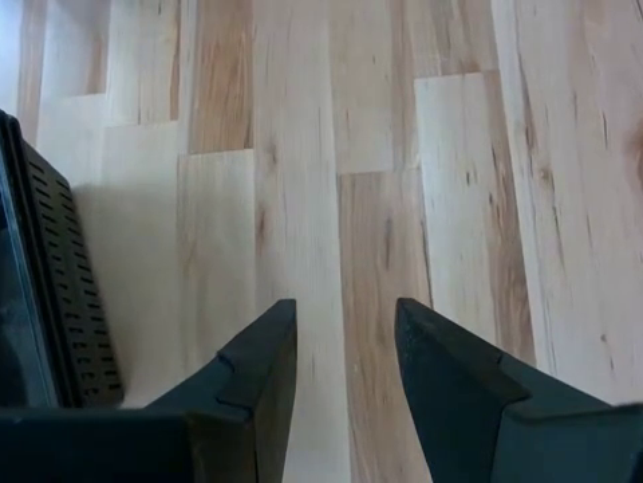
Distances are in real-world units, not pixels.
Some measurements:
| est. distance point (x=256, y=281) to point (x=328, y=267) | 3.7 cm |
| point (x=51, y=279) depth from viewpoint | 17.5 cm |
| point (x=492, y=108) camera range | 22.0 cm |
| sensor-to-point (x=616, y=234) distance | 20.2 cm |
